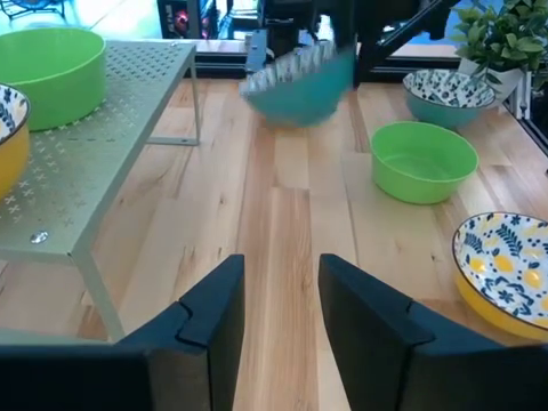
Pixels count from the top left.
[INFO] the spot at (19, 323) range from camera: 30.8 centimetres
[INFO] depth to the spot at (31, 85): 24.8 centimetres
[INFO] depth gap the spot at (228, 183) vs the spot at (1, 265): 10.2 centimetres
